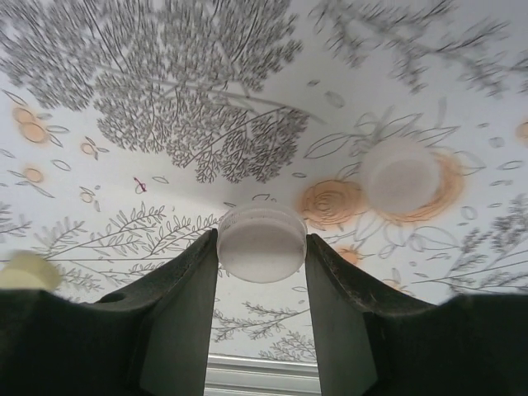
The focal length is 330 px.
1. If I push the pale yellow cap at (x=25, y=271) from its left side, will it move toward the centre or away from the centre of the photo?
(1) away from the centre (2) toward the centre
2
2. After releasing the pale yellow cap at (x=25, y=271), which way in the camera image should the wrist move to get to the white cap at (x=261, y=243), right or left?
(1) left (2) right
2
